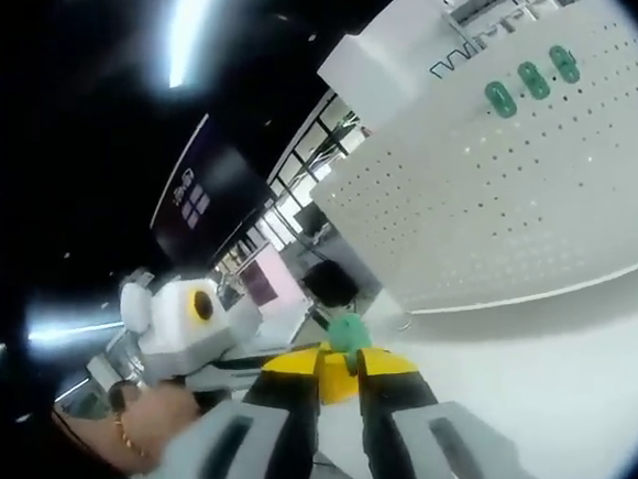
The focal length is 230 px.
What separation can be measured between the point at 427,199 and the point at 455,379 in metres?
0.296

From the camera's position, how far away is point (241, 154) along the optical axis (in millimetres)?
583

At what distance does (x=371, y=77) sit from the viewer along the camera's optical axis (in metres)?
2.240

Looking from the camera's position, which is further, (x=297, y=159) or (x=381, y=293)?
(x=297, y=159)

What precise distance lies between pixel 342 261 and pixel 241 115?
2.366 metres

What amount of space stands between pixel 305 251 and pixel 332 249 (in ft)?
2.015

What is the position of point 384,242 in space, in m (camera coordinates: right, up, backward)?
(0.127, -0.006, -0.440)

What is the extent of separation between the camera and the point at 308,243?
321.4 centimetres

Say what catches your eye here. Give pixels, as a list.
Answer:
- small green mounting plate (347, 328)

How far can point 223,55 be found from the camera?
1589mm

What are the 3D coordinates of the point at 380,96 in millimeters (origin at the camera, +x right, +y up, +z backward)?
(695, 1707, -2324)

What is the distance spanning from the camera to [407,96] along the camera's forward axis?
2163mm

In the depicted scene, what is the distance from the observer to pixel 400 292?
498mm

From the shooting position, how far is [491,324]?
310 mm

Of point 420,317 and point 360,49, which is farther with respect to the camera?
point 360,49

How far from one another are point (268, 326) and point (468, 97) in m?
0.899

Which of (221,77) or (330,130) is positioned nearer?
(221,77)

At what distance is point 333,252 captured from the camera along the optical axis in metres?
2.730
